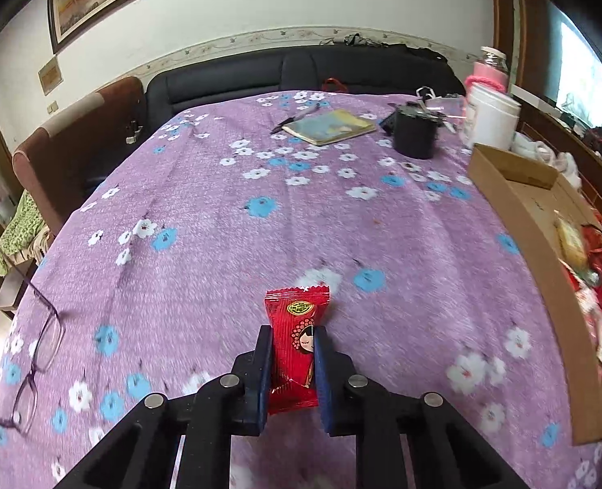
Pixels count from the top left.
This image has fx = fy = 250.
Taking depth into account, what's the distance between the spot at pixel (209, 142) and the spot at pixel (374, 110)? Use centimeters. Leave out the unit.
27.0
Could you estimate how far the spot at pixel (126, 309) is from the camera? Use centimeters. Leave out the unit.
14.0
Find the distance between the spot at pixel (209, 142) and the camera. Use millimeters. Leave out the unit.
320
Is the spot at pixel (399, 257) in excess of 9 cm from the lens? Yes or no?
yes
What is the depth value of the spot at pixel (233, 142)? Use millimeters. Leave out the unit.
311
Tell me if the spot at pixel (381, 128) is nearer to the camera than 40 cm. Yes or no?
yes
